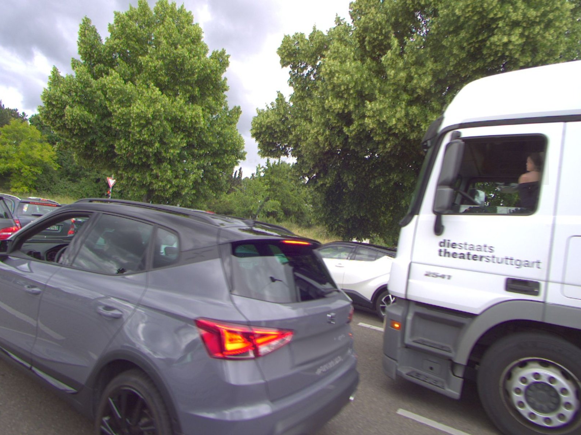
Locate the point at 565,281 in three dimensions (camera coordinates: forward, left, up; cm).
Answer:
(297, -226, -51)

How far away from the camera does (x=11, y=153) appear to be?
2165 inches

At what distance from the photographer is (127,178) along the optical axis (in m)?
17.2

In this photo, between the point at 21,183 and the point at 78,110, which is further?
the point at 21,183

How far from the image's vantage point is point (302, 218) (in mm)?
45577

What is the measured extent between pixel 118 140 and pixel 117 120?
1.72 m

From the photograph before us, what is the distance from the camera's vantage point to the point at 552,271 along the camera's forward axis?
303cm

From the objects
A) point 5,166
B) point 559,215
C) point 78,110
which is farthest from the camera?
point 5,166

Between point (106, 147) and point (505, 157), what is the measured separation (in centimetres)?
1678

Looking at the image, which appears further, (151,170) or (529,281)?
(151,170)

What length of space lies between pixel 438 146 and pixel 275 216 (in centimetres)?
3865

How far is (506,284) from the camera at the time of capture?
3.16 meters

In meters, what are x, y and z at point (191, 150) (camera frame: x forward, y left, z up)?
(18.39, 5.09, 3.31)

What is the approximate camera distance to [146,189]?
17.2m

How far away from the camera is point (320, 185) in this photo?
1124cm

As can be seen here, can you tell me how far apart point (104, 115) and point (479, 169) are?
1753cm

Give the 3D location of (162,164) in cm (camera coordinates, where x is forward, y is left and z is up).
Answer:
(1701, 609, 242)

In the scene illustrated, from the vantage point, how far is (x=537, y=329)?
3517mm

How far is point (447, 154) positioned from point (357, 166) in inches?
347

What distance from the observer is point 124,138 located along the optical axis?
16220mm

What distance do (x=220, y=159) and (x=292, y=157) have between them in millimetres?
8841

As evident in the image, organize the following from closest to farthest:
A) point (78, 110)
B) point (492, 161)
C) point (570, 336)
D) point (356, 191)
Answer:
point (570, 336) < point (492, 161) < point (356, 191) < point (78, 110)

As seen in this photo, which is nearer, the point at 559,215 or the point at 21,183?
the point at 559,215
